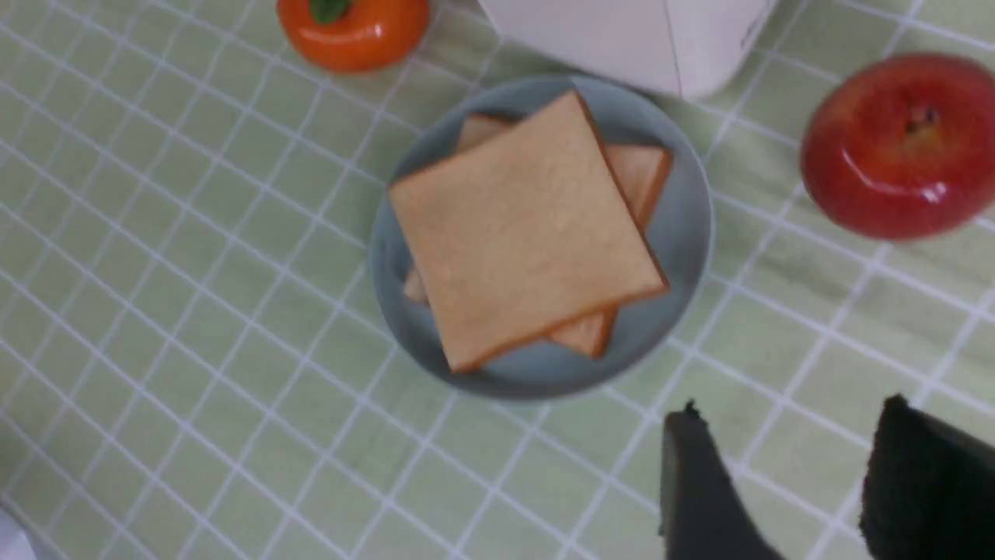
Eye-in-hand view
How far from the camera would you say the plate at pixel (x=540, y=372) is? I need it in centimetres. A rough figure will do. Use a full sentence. The camera sees the plate at pixel (x=540, y=372) at a depth of 37 centimetres.
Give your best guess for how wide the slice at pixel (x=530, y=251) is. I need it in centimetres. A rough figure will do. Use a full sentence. Width-wise, the slice at pixel (x=530, y=251) comes in at 11 centimetres.
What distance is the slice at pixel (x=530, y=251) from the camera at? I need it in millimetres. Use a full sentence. In this image, the depth of the slice at pixel (x=530, y=251) is roughly 354 millimetres.
